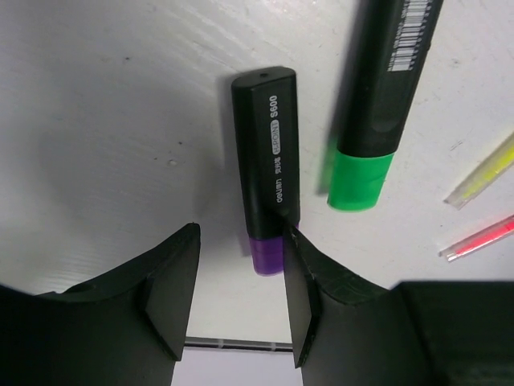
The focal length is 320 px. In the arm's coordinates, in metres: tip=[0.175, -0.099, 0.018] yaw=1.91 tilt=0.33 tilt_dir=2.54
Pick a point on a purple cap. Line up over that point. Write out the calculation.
Purple cap: at (267, 251)
Where the gripper would land: (234, 216)
Gap right in the image ≈ 0.011 m
Gap up in the image ≈ -0.008 m
Image right, in the arm's axes = (cos(yaw), sin(yaw)) = (cos(1.91), sin(1.91)) = (-0.333, 0.943)
Image up, in the arm's axes = (-sin(yaw), cos(yaw)) = (-0.943, -0.333)
Move = gap right * image right + gap up * image up = 0.011 * (-0.333, 0.943) + (-0.008) * (-0.943, -0.333) = (0.004, 0.013) m
New position = tip + move = (0.175, -0.099) + (0.004, 0.013) = (0.179, -0.086) m
Distance to move = sqrt(0.004^2 + 0.013^2) = 0.014 m
Lined up already (within 0.02 m)? 0.014 < 0.02, so yes
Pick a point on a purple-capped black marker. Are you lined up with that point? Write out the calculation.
Purple-capped black marker: at (263, 92)
Where the gripper would land: (234, 216)
Gap right in the image ≈ 0.008 m
Gap up in the image ≈ 0.068 m
Image right, in the arm's axes = (cos(yaw), sin(yaw)) = (cos(1.91), sin(1.91)) = (-0.333, 0.943)
Image up, in the arm's axes = (-sin(yaw), cos(yaw)) = (-0.943, -0.333)
Move = gap right * image right + gap up * image up = 0.008 * (-0.333, 0.943) + 0.068 * (-0.943, -0.333) = (-0.067, -0.015) m
New position = tip + move = (0.175, -0.099) + (-0.067, -0.015) = (0.108, -0.114) m
Distance to move = sqrt((-0.067)^2 + (-0.015)^2) = 0.069 m
Lined up (within 0.02 m)? 0.069 >= 0.02, so no
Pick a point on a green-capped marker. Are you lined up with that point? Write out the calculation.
Green-capped marker: at (395, 28)
Where the gripper would land: (234, 216)
Gap right in the image ≈ 0.052 m
Gap up in the image ≈ 0.085 m
Image right, in the arm's axes = (cos(yaw), sin(yaw)) = (cos(1.91), sin(1.91)) = (-0.333, 0.943)
Image up, in the arm's axes = (-sin(yaw), cos(yaw)) = (-0.943, -0.333)
Move = gap right * image right + gap up * image up = 0.052 * (-0.333, 0.943) + 0.085 * (-0.943, -0.333) = (-0.097, 0.021) m
New position = tip + move = (0.175, -0.099) + (-0.097, 0.021) = (0.078, -0.078) m
Distance to move = sqrt((-0.097)^2 + 0.021^2) = 0.099 m
Lined up (within 0.02 m)? 0.099 >= 0.02, so no
